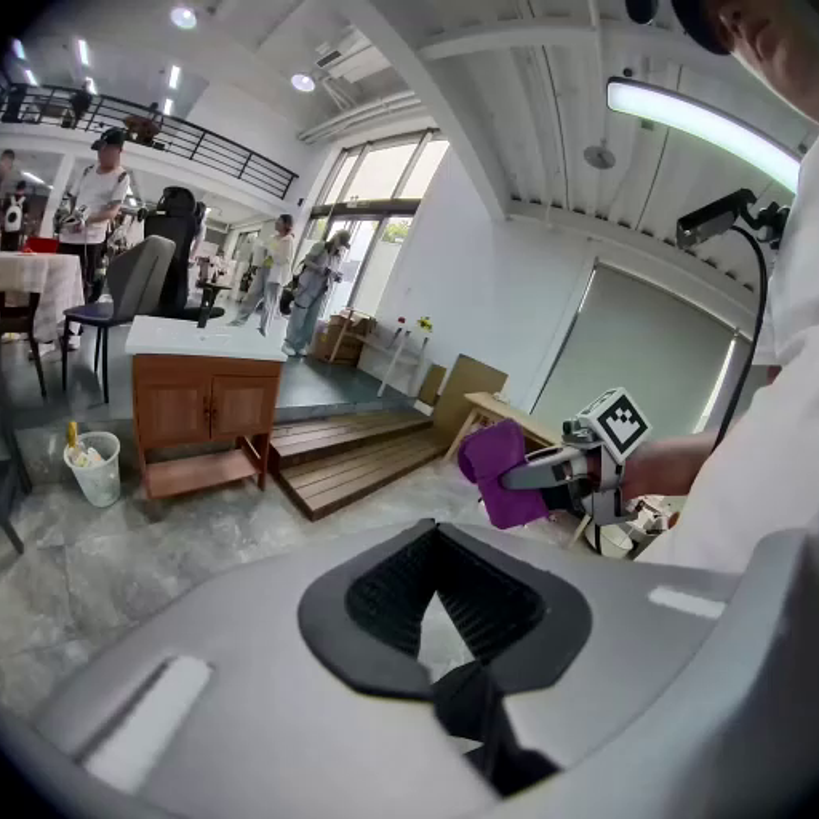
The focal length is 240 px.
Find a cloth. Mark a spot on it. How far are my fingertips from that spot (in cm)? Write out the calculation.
Where the fingertips would meet: pixel (448, 517), depth ≈ 11.0 cm
Cloth: pixel (498, 472), depth ≈ 29.1 cm
Ahead = object depth − fingertip depth = 29.1 − 11.0 = 18.1 cm
Right of the fingertips ≈ 7.5 cm
Down from the fingertips ≈ 2.9 cm
Distance = √(ahead² + right² + down²) = √(18.1² + 7.5² + 2.9²) = 19.8 cm
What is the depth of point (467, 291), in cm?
275.3
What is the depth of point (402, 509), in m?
1.55
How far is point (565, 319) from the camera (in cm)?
227.1
